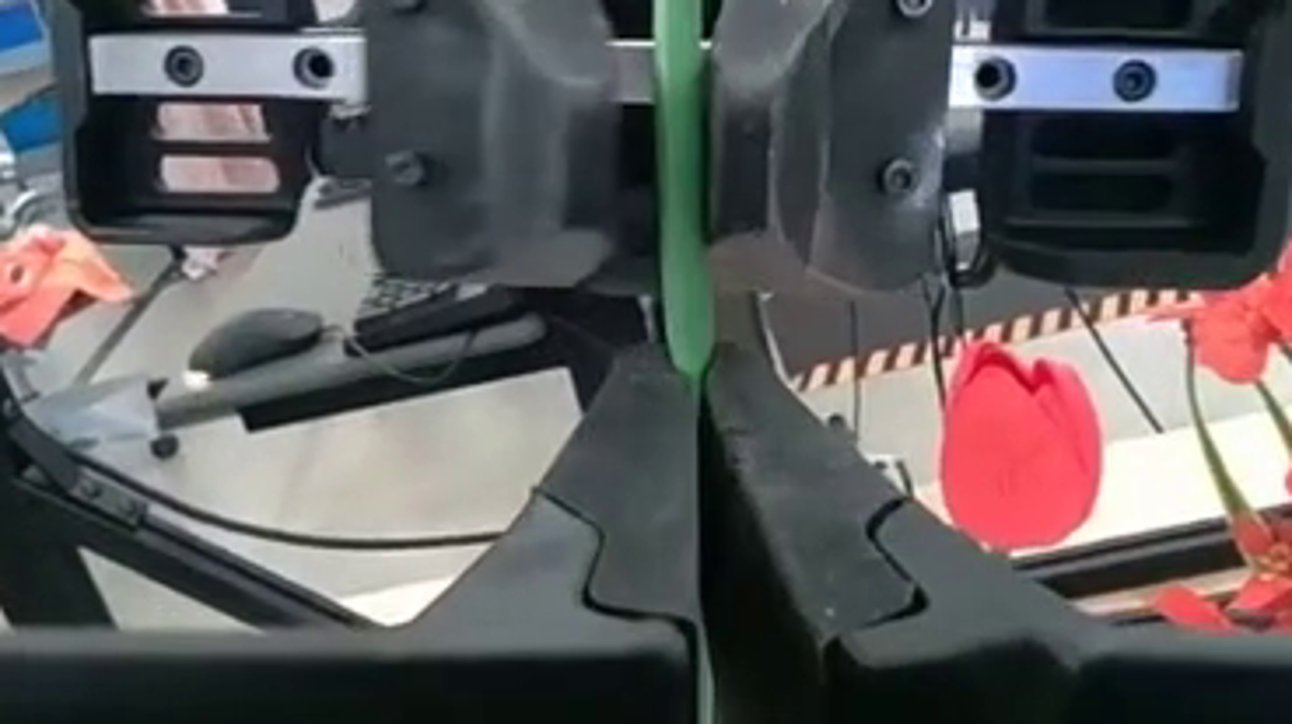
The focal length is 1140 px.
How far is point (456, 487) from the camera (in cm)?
238.6
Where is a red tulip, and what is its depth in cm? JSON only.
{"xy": [1024, 442], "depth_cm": 23.1}
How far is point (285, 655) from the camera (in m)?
0.034
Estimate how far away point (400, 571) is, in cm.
68.8
